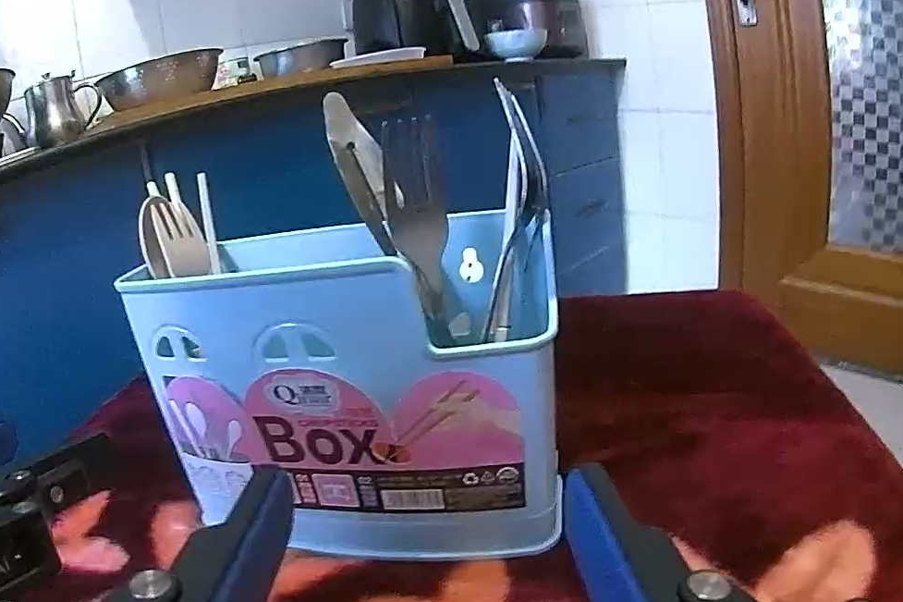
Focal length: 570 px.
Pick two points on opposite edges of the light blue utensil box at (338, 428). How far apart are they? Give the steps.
Real span ≈ 15.6 cm
Endpoints: (334, 226), (341, 554)
Span in pixels = √((341 - 334)² + (554 - 226)²) = 328 px
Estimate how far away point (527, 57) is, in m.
1.17
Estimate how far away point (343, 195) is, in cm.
85.9
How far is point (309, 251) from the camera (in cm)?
26.8
